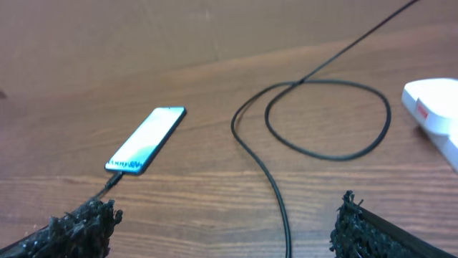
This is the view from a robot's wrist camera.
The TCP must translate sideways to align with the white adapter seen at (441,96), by 22 cm right.
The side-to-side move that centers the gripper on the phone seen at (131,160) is 15 cm left.
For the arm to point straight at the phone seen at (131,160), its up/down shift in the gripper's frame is 12 cm down.
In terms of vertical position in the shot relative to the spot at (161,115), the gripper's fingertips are further down.
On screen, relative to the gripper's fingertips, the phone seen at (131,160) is higher.
